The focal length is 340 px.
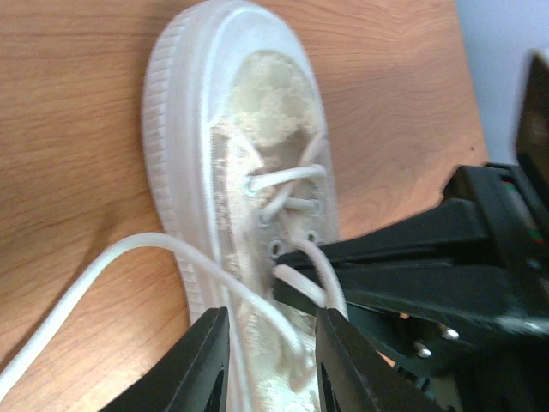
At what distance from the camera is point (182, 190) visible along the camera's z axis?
13.9 cm

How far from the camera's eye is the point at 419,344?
5.19 inches

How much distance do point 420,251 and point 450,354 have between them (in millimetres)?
40

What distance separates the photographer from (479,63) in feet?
1.868

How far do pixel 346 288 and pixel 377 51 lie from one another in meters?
0.292

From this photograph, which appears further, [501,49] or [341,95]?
[501,49]

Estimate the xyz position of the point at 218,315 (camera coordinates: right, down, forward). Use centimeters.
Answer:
(-1.4, 2.8, 8.8)

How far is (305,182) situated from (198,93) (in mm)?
65

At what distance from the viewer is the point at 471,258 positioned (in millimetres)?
123

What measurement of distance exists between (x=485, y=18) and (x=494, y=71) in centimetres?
8.6

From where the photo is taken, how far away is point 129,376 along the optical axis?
0.146m

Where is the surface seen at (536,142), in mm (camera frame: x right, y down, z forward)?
(80, -20, 100)

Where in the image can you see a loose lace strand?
[125,243]

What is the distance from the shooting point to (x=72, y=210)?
0.137 m

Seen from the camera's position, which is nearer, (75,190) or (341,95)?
(75,190)

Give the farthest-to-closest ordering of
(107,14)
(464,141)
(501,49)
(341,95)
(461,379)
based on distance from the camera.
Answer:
(501,49), (464,141), (341,95), (107,14), (461,379)

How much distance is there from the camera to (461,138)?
479mm

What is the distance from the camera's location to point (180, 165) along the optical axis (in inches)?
5.42
